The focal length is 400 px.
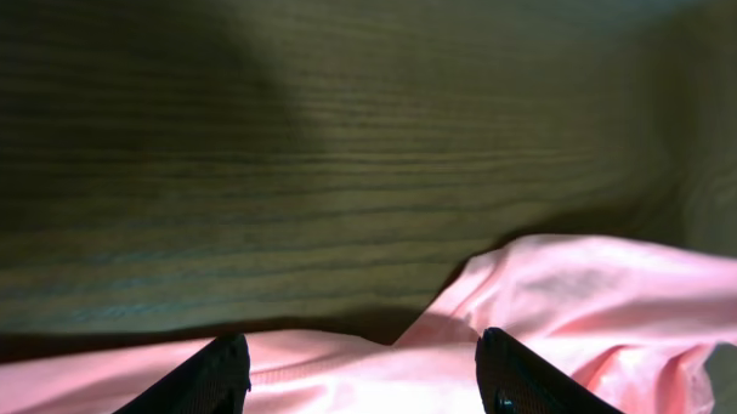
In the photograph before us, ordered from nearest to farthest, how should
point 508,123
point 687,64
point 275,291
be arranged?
point 275,291, point 508,123, point 687,64

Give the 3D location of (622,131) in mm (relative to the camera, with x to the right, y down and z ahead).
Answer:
(239, -71, 372)

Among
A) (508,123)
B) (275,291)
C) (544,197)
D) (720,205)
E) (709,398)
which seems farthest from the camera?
(720,205)

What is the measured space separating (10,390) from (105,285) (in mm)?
40

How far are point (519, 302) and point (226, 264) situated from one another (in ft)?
0.609

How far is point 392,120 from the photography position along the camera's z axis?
21.8 cm

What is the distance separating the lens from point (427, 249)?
0.750ft

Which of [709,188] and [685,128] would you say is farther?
[709,188]

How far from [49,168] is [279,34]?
0.108 m

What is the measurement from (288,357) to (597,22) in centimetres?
38.2

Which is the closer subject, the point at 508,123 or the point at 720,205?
the point at 508,123

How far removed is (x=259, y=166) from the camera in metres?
0.175

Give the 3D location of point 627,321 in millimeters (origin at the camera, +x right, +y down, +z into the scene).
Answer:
(182, 81, 277)

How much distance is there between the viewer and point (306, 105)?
0.621ft

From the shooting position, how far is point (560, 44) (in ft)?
1.041

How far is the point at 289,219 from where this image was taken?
182 mm

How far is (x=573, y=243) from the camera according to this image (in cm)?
27.0

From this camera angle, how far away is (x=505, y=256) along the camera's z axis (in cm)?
25.4

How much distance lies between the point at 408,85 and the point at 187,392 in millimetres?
198

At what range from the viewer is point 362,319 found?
0.202 metres

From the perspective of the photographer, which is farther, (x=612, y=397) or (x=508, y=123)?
(x=612, y=397)

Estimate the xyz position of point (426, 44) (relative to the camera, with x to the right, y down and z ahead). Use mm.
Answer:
(34, -97, 235)

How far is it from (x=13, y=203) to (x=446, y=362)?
0.192 meters
